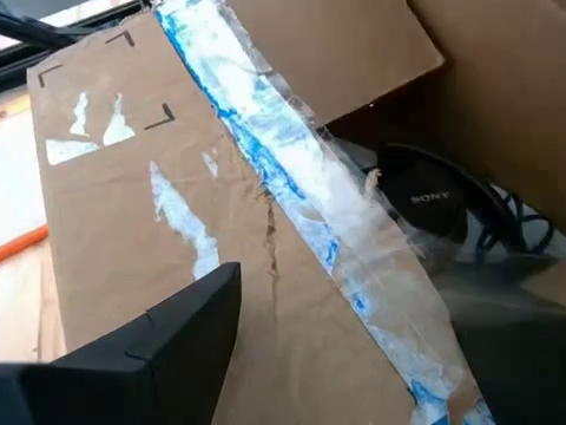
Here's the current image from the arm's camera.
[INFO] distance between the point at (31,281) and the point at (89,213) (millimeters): 214
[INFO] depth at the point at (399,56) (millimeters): 212
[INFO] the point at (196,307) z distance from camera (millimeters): 78
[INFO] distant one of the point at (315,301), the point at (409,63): point at (409,63)
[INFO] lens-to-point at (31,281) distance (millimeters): 313
